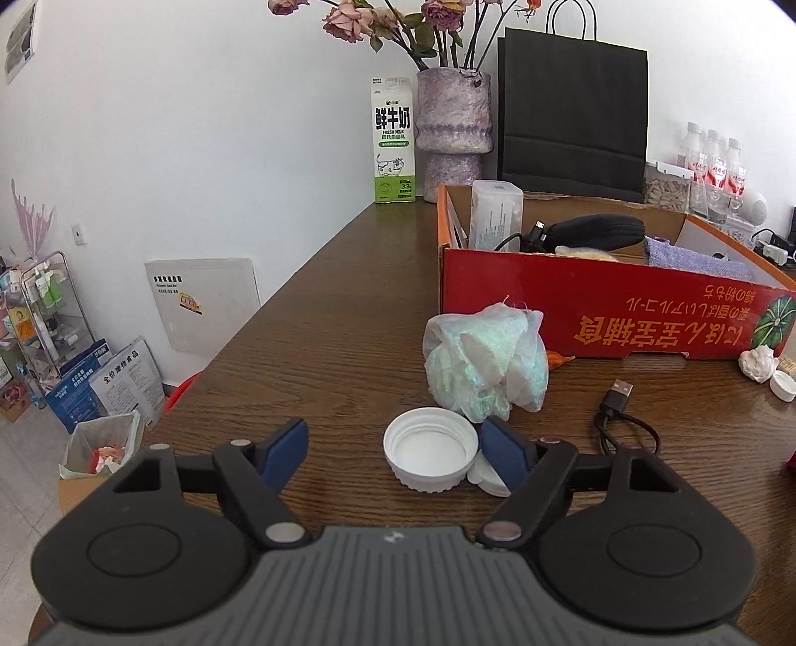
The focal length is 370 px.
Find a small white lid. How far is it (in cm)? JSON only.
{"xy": [482, 474], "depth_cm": 15.1}
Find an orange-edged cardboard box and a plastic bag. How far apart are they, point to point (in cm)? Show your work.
Orange-edged cardboard box: at (601, 308), depth: about 20.3 cm
Plastic bag: at (485, 360), depth: about 15.3 cm
Gap across the image: about 9.2 cm
Depth gap = 20.3 - 15.3 = 5.0 cm
Total distance = sqrt(gap across the image^2 + depth gap^2) = sqrt(9.2^2 + 5.0^2) = 10.5 cm
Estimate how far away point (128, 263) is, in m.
0.981
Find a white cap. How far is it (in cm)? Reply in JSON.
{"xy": [429, 445], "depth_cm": 16.0}
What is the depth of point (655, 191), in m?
0.507
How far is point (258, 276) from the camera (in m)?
0.907
